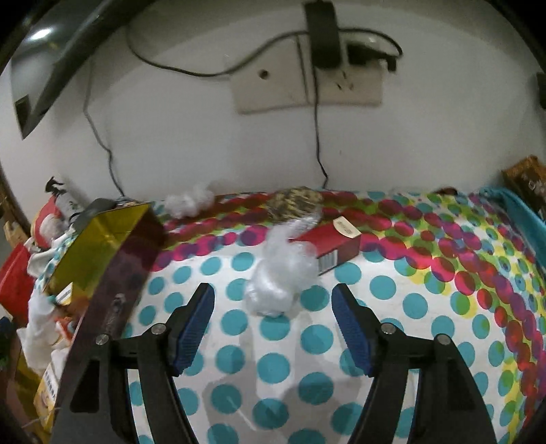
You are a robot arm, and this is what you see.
The distance from the camera to the crumpled plastic wrap at (276, 277) is 0.140m.
Between the point at (307, 363) and the dotted cloth at (392, 290), the one that lies farther from the camera is the dotted cloth at (392, 290).
The estimated depth of the point at (214, 188) from the camera is 0.318m.
Measured point to point, the red box at (338, 243) and the crumpled plastic wrap at (276, 277) are 0.063m apart.
The point at (407, 168) sits 0.230m from the camera.
The estimated depth of the red box at (338, 243) from the camera is 0.169m.
The dotted cloth at (392, 290) lies at a distance from the point at (407, 168) of about 0.174m.
Of the point at (167, 70) and the point at (385, 305), the one sitting further away is the point at (167, 70).
